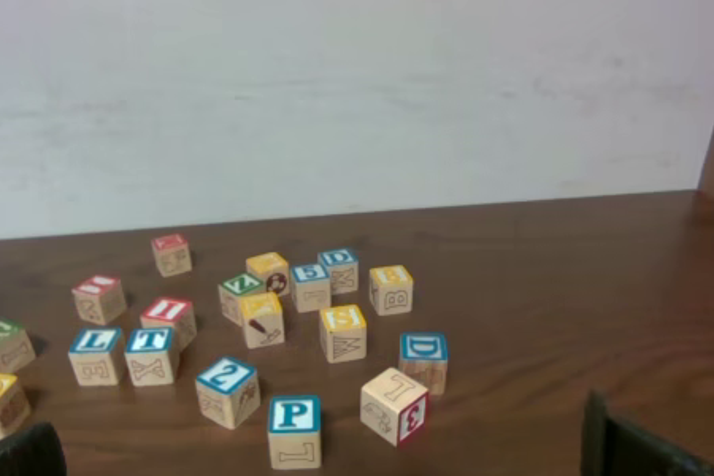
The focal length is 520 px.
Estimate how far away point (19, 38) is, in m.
0.505
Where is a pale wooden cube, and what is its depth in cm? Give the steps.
Position in the image: (226, 384)
Endpoints: (202, 413), (255, 370)
Apparent size = √((255 - 202)² + (413 - 370)²) = 68 px
Real size ≈ 4.6 cm
Depth = focal length × real size / apparent size = 520 × 4.6 / 68 = 35.2 cm
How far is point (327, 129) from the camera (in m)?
0.581
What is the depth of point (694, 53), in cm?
58.4
